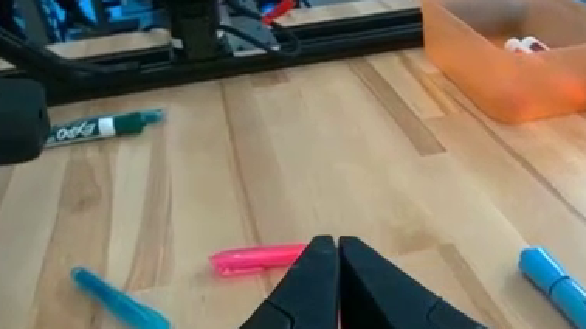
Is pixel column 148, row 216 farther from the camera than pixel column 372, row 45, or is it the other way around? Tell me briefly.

Pixel column 372, row 45 is further away.

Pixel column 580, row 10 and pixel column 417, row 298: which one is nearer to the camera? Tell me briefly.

It looks like pixel column 417, row 298 is nearer.

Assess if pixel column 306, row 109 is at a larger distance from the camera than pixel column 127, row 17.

No

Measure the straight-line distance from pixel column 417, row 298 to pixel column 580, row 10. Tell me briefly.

That's roughly 49.5 cm.

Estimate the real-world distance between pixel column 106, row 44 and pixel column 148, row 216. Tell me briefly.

Somewhere around 35.1 cm.

